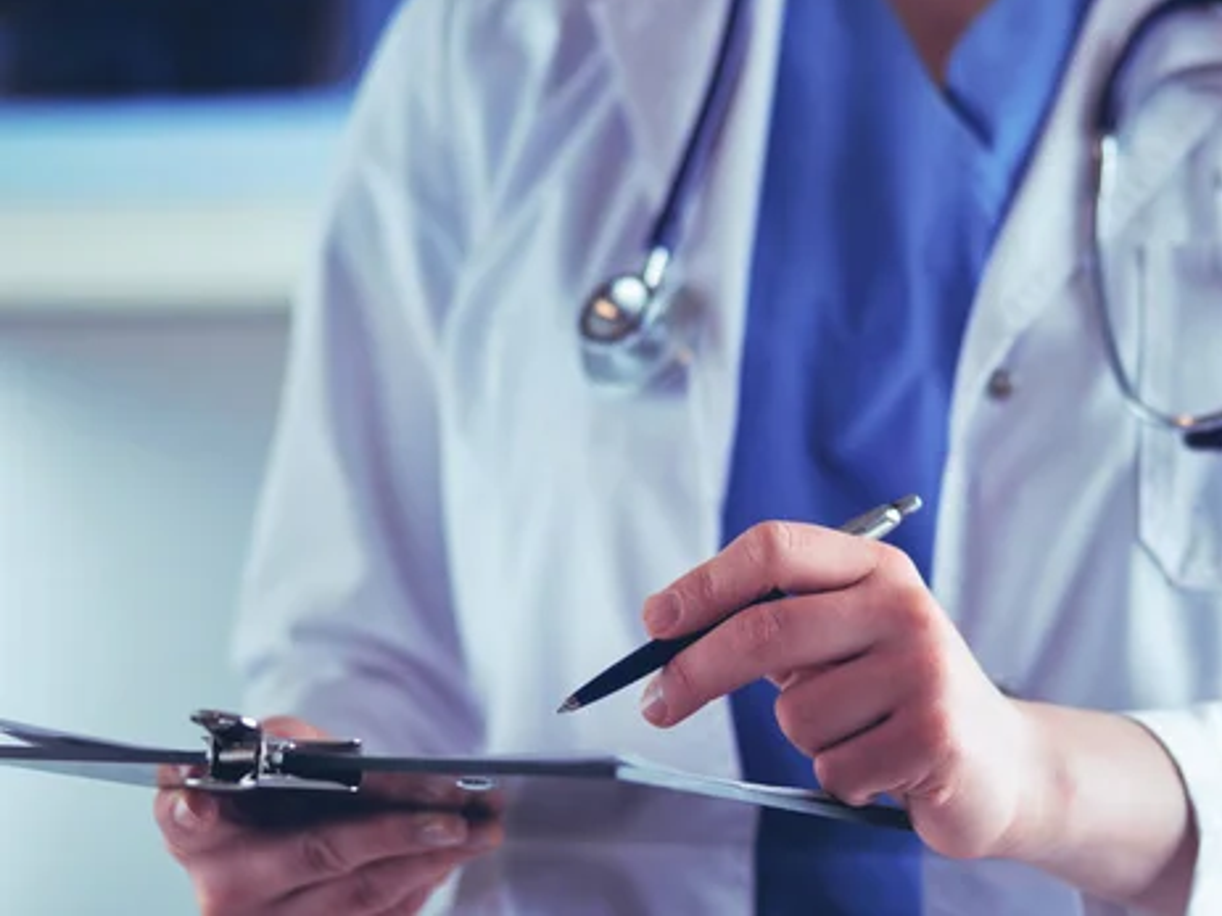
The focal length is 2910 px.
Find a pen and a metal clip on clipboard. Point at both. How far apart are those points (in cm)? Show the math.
Pen: pixel (676, 645), depth: about 95.8 cm
Metal clip on clipboard: pixel (270, 758), depth: about 96.1 cm
Gap across the image: about 14.0 cm
Depth gap = 96.1 - 95.8 = 0.3 cm
Distance = sqrt(gap across the image^2 + depth gap^2) = sqrt(14.0^2 + 0.3^2) = 14.0 cm
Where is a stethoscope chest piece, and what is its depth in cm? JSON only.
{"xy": [632, 333], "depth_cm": 123.5}
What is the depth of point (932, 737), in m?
0.97
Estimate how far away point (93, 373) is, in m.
1.77
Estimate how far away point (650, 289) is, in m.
1.25
